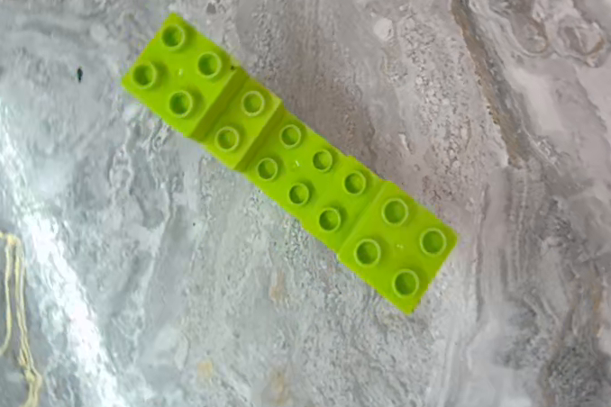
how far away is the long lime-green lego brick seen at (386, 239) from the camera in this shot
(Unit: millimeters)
213
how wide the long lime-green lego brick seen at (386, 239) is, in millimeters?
30
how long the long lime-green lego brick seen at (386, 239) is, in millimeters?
128
